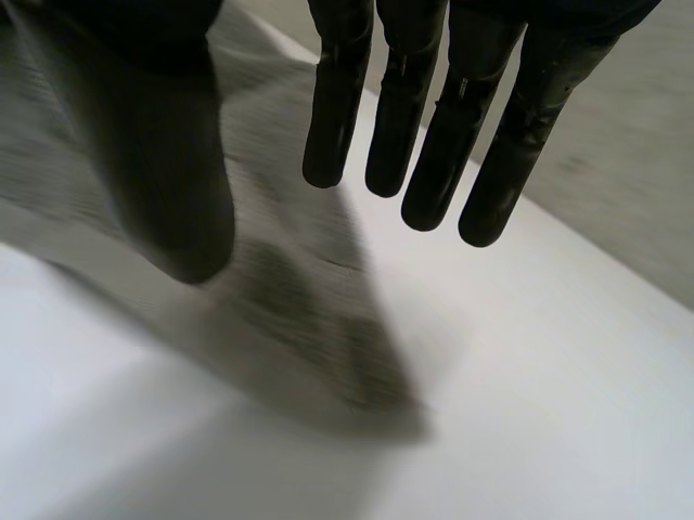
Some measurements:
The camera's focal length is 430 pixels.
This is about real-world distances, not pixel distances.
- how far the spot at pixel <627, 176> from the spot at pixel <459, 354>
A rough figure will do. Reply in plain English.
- Roughly 45cm in a straight line.
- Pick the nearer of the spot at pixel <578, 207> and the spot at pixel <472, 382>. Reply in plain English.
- The spot at pixel <472, 382> sits closer.
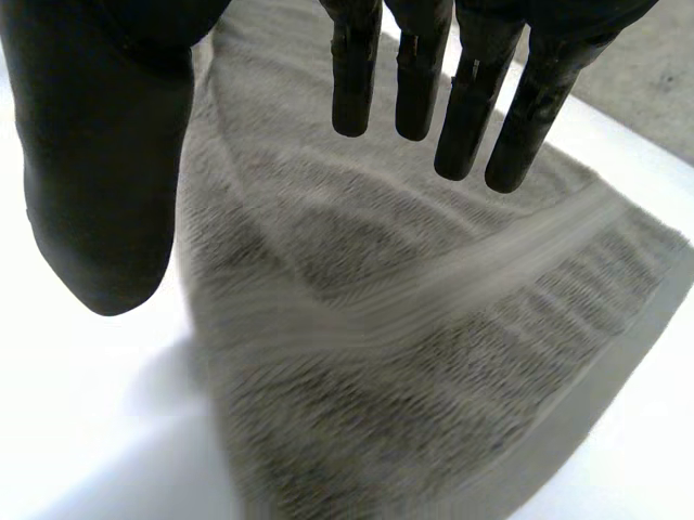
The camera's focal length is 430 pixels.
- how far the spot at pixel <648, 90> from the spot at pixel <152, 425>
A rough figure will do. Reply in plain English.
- Roughly 74cm in a straight line.
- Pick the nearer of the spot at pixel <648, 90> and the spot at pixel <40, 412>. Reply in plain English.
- The spot at pixel <40, 412> sits closer.
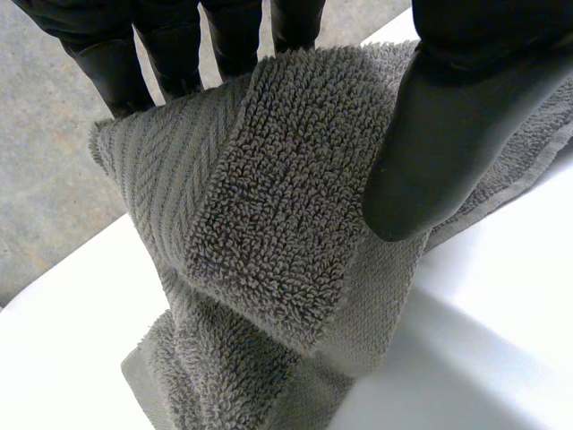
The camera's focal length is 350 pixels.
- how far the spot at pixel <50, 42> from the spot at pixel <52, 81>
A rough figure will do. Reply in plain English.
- Roughly 6cm in a straight line.
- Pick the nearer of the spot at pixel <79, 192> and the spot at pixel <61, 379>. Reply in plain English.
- The spot at pixel <61, 379> sits closer.
